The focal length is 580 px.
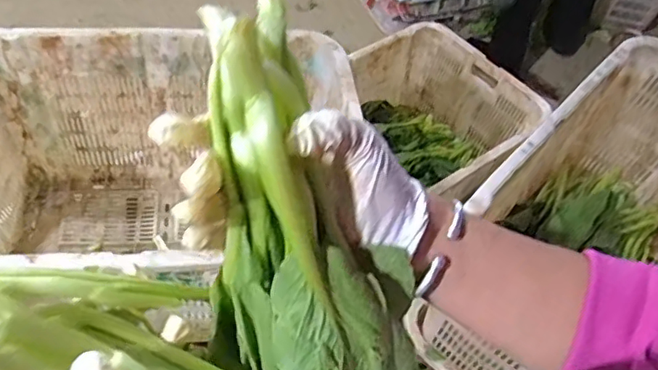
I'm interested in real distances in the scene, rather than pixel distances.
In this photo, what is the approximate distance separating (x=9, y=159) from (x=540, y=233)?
105.2cm

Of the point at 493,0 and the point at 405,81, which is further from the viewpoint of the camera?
the point at 493,0

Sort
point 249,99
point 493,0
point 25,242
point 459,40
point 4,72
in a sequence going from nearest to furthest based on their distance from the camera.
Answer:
point 249,99 → point 4,72 → point 25,242 → point 459,40 → point 493,0

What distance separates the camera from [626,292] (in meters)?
0.351

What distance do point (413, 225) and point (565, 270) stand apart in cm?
10.2

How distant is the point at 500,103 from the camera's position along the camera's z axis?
160.7 cm

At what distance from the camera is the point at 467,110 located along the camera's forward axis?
5.606 ft

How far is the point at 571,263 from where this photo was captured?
360mm

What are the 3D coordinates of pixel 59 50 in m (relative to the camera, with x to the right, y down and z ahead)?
(-0.470, -0.236, 0.988)

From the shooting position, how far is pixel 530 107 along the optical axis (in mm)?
1524

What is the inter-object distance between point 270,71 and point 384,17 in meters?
2.010

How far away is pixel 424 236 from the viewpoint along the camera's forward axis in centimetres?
32.8

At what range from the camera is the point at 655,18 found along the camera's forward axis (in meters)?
2.140

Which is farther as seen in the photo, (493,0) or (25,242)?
(493,0)

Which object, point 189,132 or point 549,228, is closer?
point 189,132

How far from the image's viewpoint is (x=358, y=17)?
2.255 m

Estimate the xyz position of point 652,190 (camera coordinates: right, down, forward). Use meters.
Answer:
(0.661, 0.012, 1.247)

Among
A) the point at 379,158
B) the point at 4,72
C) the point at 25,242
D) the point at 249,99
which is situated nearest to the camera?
the point at 249,99

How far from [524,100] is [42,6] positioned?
1.645 meters

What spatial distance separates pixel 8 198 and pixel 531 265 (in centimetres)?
105.3

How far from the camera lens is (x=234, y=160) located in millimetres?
300

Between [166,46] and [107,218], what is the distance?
17.05 inches

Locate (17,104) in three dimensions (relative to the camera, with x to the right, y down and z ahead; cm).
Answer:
(-58.6, -15.1, 105.5)
